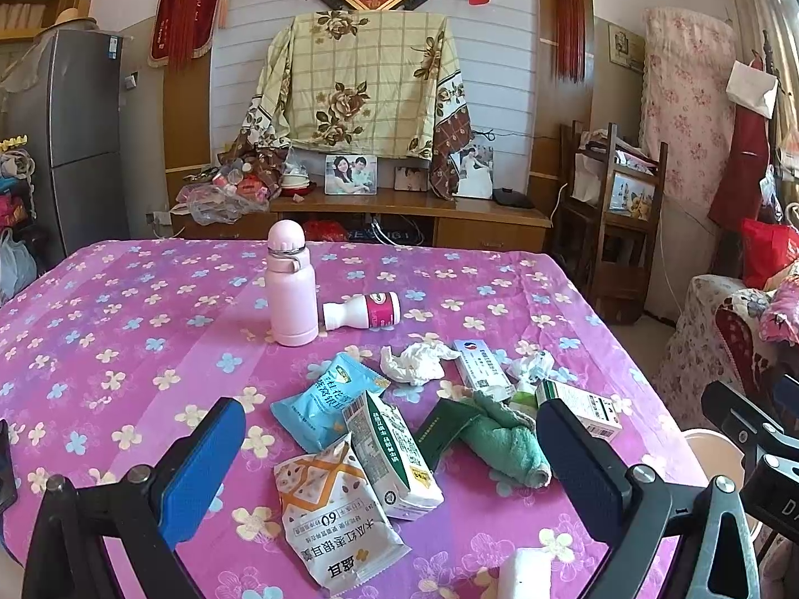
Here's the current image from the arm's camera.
Estimate where the small white bottle is relative to the camera in 3D, returning x, y, z in centimeters with axes x right, y down, z forward.
(-3.3, 1.1, 48.3)
From the gripper camera's point of view, where exactly is the blue packet? Please answer with x, y, z in centimeters using the axes x right, y down, z forward.
(-6.2, 10.1, 34.3)
Relative to the camera, where is the pink flask? Axes are x right, y down, z forward; units are centimeters.
(-12.0, -2.2, 41.8)
